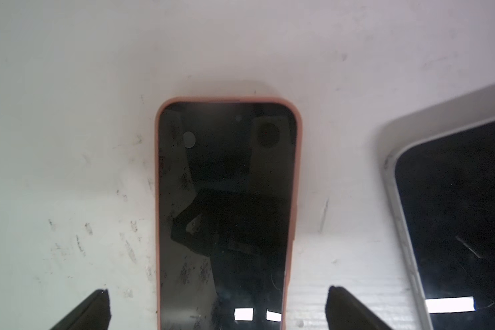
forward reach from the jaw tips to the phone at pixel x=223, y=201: 4 centimetres
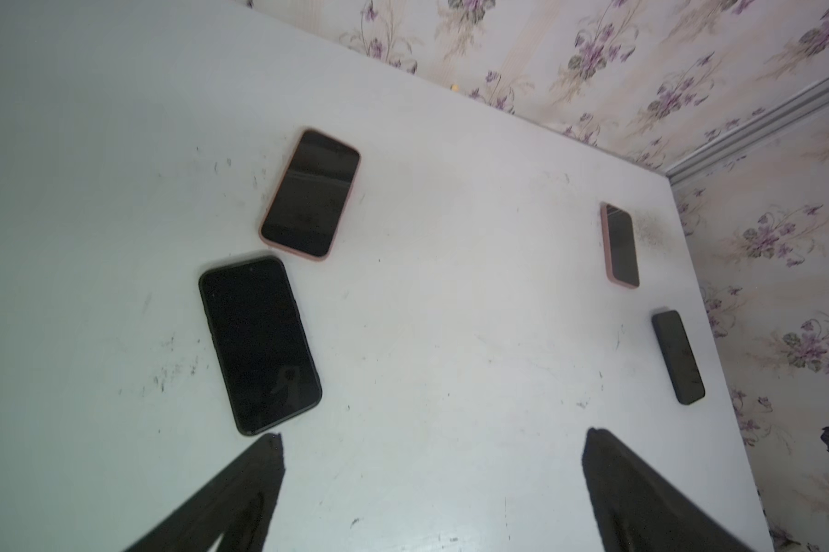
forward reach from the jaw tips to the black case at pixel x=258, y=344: 17 centimetres
